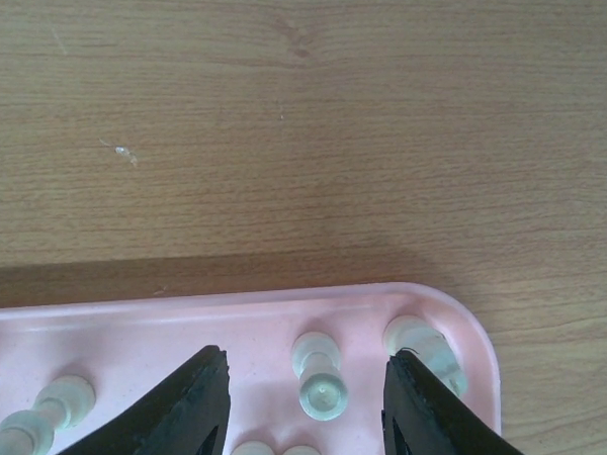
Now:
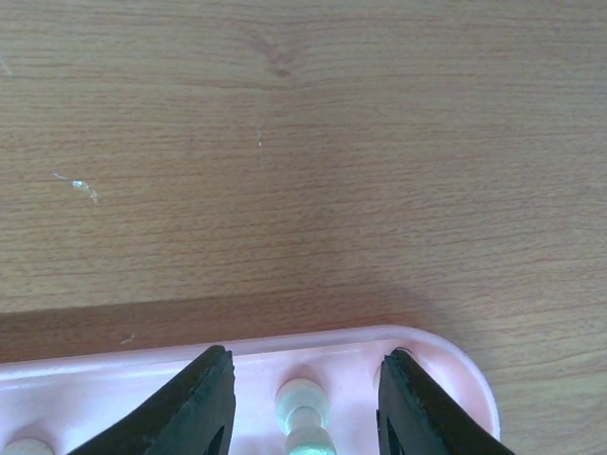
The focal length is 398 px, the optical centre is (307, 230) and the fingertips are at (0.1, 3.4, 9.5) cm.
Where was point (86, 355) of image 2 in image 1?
[124, 301]
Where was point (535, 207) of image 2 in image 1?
[537, 179]
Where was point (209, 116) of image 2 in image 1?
[237, 91]
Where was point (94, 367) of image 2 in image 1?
[132, 309]
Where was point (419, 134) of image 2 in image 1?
[427, 110]
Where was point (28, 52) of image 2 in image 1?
[81, 34]
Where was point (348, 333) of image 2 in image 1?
[360, 288]
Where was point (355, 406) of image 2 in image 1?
[365, 358]
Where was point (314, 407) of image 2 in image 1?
[327, 353]
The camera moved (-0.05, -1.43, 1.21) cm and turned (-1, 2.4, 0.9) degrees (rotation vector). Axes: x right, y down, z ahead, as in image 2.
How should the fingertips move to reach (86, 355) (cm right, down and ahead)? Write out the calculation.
In image 1: (124, 301)
Lens distortion: small
Without the rotation = (124, 301) rotated by (1, -2.4, -0.9) degrees = (105, 298)
Shift in y = 298 - 355 = -57 px
Pixels from centre = 298 - 230 = 68 px
Depth = (focal length · move down - pixels from centre · move ahead) / shift = (398 · (-1.43) - 68 · 1.21) / (-57) = (-569.14 - 82.28) / (-57) = -651.42 / (-57) = 11.4 cm
Right of the camera = (x - centre x) · depth / focal length = (86 - 307) · 11.4 / 398 = -6.3 cm
Down from the camera = (y - centre y) · depth / focal length = (355 - 230) · 11.4 / 398 = 3.6 cm
From the fingertips = (right, down, depth) - fingertips = (-6.3, 3.6, 11.4) - (0.1, 3.4, 9.5) = (-6.4, 0.2, 1.9) cm
Between the fingers? no
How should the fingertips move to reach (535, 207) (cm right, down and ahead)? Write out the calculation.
In image 1: (537, 179)
Lens distortion: small
Without the rotation = (537, 179) rotated by (1, -2.4, -0.9) degrees = (515, 170)
Shift in y = 170 - 207 = -37 px
Pixels from centre = 170 - 230 = -60 px
Depth = (focal length · move down - pixels from centre · move ahead) / shift = (398 · (-1.43) - (-60) · 1.21) / (-37) = (-569.14 - (-72.6)) / (-37) = -496.54 / (-37) = 13.4 cm
Right of the camera = (x - centre x) · depth / focal length = (535 - 307) · 13.4 / 398 = 7.7 cm
Down from the camera = (y - centre y) · depth / focal length = (207 - 230) · 13.4 / 398 = -0.8 cm
From the fingertips = (right, down, depth) - fingertips = (7.7, -0.8, 13.4) - (0.1, 3.4, 9.5) = (7.6, -4.2, 3.9) cm
Between the fingers? no
